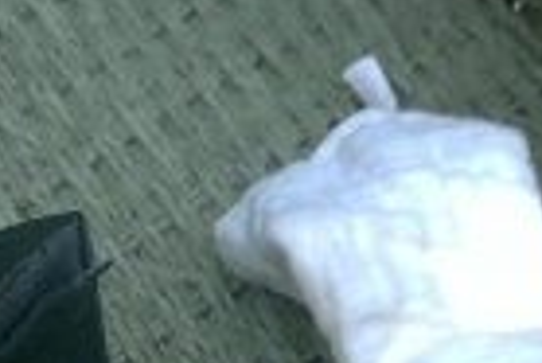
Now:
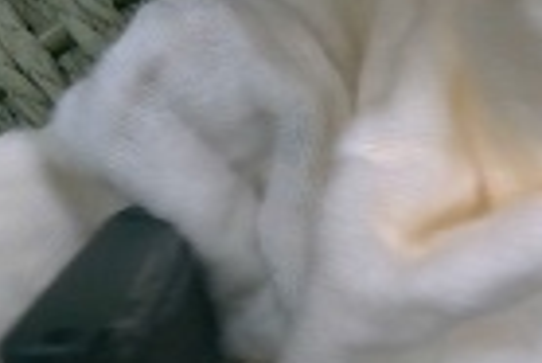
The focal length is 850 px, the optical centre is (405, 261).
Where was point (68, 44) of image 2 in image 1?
out of view
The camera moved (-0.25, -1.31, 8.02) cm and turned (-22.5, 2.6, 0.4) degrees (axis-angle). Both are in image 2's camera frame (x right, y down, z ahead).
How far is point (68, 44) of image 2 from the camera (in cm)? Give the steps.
Same point in image 1: out of view, so can't triangulate
Depth by eye: about 10.9 cm
